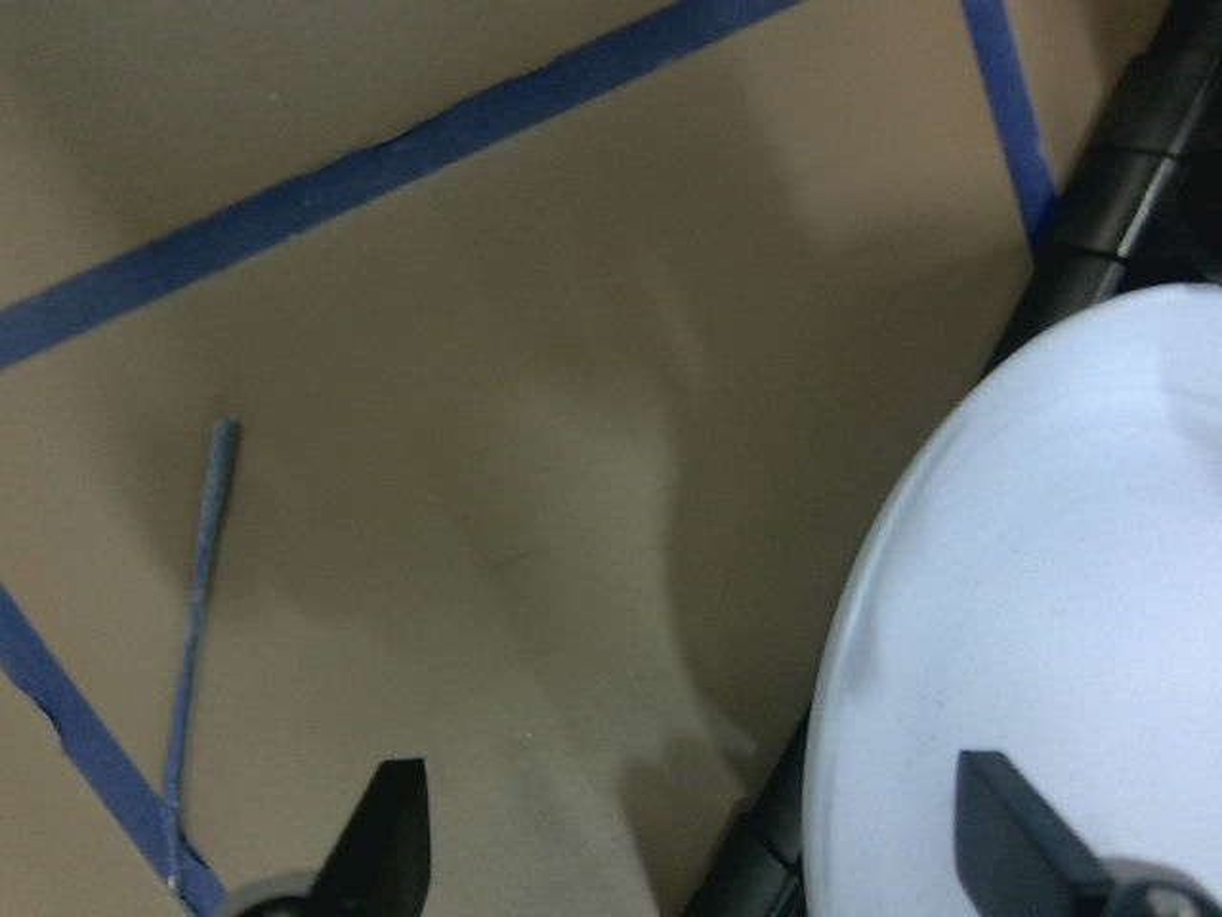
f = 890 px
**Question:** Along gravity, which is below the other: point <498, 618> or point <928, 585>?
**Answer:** The one that's lower is point <498, 618>.

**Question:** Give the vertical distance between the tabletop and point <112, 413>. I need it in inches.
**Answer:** Measured up from the tabletop, point <112, 413> is at 0.0in.

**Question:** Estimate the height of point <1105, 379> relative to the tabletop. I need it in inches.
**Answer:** Point <1105, 379> is 1.0in above the tabletop.

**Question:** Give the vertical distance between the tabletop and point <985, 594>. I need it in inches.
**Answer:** Point <985, 594> is 1.0in above the tabletop.

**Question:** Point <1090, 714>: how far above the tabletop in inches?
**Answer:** Relative to the tabletop, the height of point <1090, 714> is 1.1in.

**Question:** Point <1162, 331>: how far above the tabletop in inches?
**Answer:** Relative to the tabletop, the height of point <1162, 331> is 1.1in.

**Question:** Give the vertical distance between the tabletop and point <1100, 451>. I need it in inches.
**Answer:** Relative to the tabletop, the height of point <1100, 451> is 0.9in.

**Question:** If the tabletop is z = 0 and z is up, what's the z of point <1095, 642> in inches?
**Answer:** Relative to the tabletop, the height of point <1095, 642> is 1.0in.

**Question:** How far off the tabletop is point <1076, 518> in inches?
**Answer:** Point <1076, 518> is 0.9in above the tabletop.

